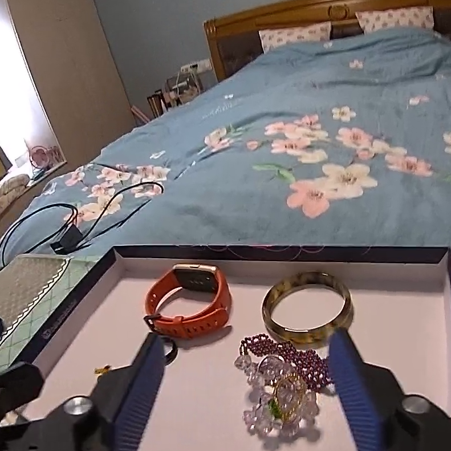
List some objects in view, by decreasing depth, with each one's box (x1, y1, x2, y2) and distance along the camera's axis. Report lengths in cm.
1. white patterned pillow: [259, 22, 331, 52]; 182.0 cm
2. white patterned pillow: [356, 6, 434, 33]; 152.9 cm
3. orange smartwatch: [144, 263, 231, 339]; 27.3 cm
4. tortoiseshell bangle bracelet: [262, 271, 354, 346]; 26.2 cm
5. clear crystal bead bracelet: [235, 337, 327, 440]; 17.5 cm

